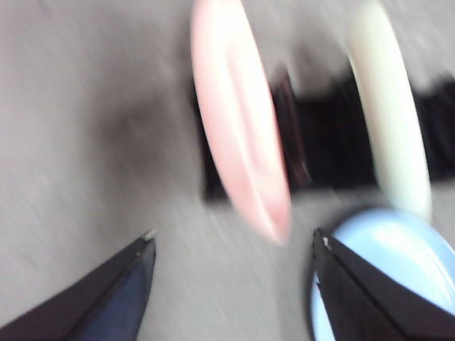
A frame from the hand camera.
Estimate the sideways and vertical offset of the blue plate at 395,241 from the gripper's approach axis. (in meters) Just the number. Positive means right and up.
[0.179, -0.162]
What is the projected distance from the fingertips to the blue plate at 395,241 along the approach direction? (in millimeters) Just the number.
241
